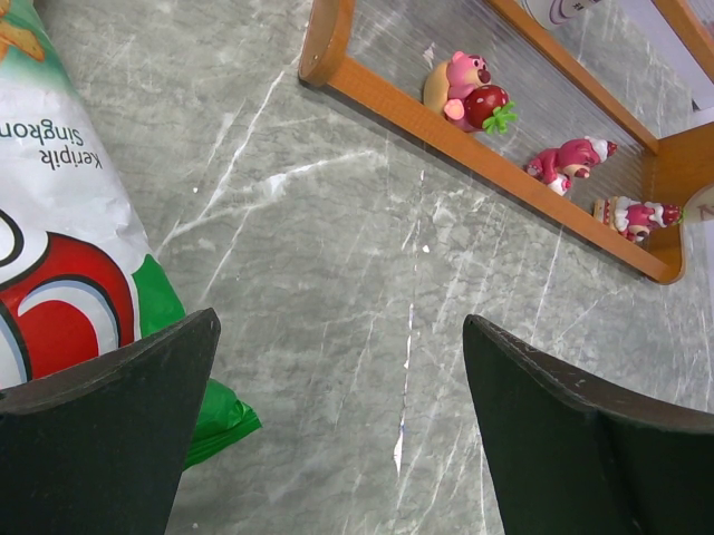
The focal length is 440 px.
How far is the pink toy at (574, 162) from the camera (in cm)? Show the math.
Real size ≈ 3.5 cm
Edge pixels: (562, 145), (585, 178)
Apparent size = √((585 - 562)² + (178 - 145)²) = 40 px
Distance from the camera = focal length × real size / apparent size = 440 × 3.5 / 40 = 38.5 cm
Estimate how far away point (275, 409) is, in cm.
23.7
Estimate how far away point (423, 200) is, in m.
0.325
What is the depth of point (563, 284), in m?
0.418
